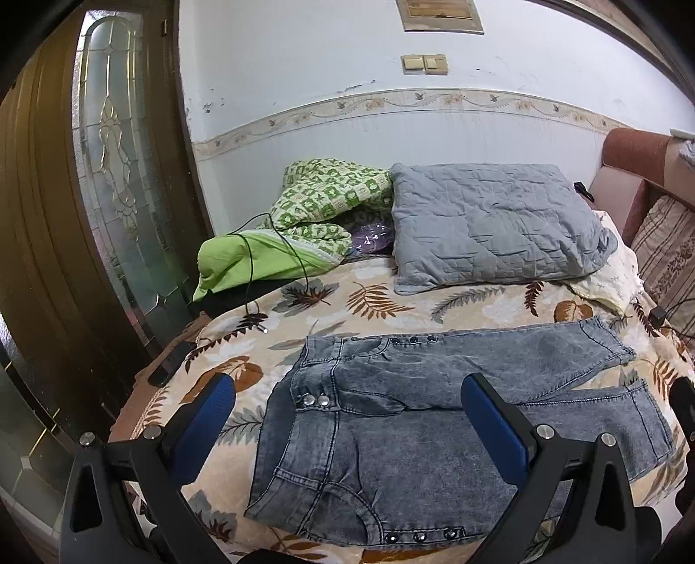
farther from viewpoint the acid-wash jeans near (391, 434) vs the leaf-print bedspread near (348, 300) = leaf-print bedspread
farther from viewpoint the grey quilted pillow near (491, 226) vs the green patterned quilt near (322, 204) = green patterned quilt
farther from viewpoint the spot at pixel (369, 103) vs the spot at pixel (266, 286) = spot at pixel (369, 103)
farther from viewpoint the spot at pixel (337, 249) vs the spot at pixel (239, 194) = spot at pixel (239, 194)
